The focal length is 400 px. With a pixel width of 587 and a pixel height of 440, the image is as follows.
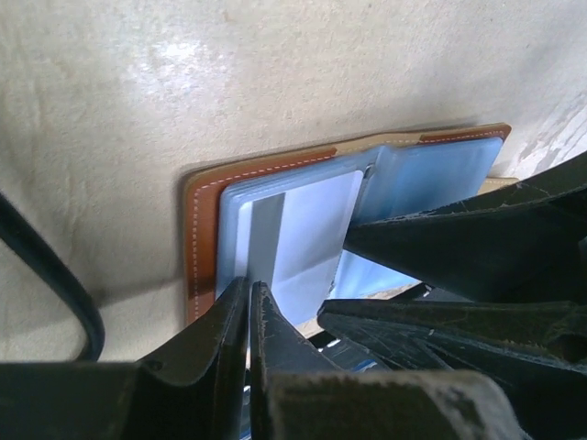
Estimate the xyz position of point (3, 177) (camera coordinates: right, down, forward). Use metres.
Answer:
(-0.068, -0.010, 0.087)

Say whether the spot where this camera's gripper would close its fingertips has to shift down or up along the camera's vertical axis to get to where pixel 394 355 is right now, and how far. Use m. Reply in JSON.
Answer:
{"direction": "down", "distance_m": 0.025}

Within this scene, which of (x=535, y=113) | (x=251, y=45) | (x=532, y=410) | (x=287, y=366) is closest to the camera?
(x=287, y=366)

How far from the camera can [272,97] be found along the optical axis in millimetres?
118

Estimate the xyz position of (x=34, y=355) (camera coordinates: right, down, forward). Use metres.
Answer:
(-0.086, 0.045, 0.125)

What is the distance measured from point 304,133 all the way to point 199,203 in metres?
0.043

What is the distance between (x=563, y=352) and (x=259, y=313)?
8.1 centimetres

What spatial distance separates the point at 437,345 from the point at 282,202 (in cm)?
7.1

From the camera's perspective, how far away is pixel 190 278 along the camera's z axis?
0.454ft

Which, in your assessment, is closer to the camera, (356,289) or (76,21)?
(76,21)

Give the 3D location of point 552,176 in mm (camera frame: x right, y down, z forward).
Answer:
(95, -16, 150)

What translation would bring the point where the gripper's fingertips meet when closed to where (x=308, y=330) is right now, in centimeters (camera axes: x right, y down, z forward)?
(2.5, 3.9, 8.4)

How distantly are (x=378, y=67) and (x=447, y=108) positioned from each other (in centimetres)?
5.5

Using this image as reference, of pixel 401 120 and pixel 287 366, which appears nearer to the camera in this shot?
pixel 287 366

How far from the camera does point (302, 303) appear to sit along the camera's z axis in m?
0.187

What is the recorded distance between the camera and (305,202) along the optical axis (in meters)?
0.147

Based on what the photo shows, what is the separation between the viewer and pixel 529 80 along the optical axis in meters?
0.203

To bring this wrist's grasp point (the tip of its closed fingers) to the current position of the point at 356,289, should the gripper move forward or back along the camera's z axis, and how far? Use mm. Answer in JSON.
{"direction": "forward", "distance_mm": 61}

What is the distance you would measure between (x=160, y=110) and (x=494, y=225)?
0.129m

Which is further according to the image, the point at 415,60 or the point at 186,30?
the point at 415,60

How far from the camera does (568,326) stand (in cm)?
10.8

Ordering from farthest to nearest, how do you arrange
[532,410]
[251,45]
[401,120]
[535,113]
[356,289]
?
[535,113] → [356,289] → [401,120] → [532,410] → [251,45]

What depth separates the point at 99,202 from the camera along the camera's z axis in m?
0.105

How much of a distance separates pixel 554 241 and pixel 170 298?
14.8 cm

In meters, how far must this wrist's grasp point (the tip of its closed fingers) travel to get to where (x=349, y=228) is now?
0.055

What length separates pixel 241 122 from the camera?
11.7 centimetres

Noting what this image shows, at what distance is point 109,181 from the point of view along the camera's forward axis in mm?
104
